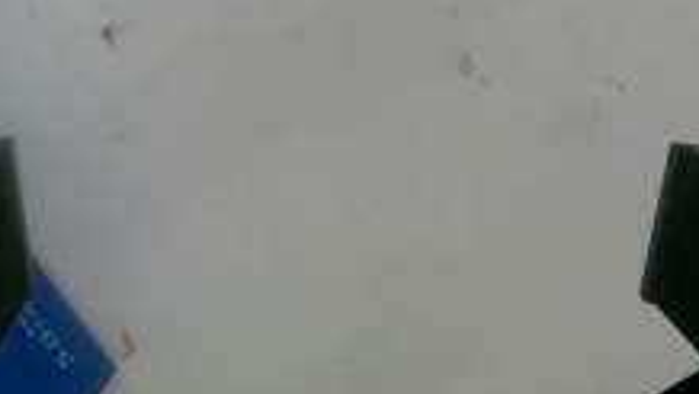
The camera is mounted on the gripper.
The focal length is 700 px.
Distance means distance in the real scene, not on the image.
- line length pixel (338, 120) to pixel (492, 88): 0.062 m
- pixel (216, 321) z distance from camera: 0.299 m
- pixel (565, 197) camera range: 0.293 m
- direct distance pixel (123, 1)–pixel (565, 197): 0.195 m
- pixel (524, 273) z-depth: 0.300 m
